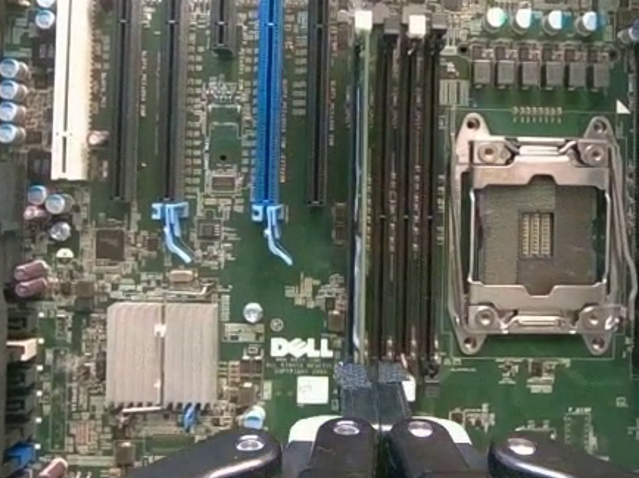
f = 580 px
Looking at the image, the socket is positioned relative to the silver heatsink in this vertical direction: up.
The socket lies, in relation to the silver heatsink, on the right side of it in the image.
